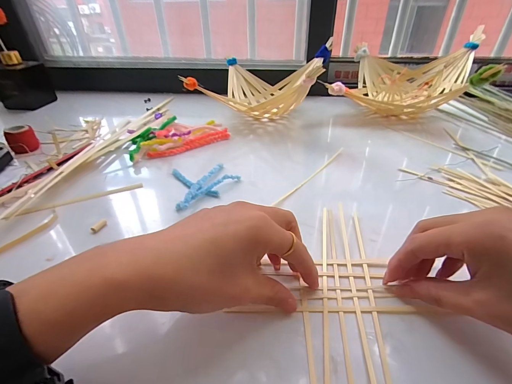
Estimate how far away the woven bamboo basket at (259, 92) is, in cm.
49.3
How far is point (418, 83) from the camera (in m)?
0.430
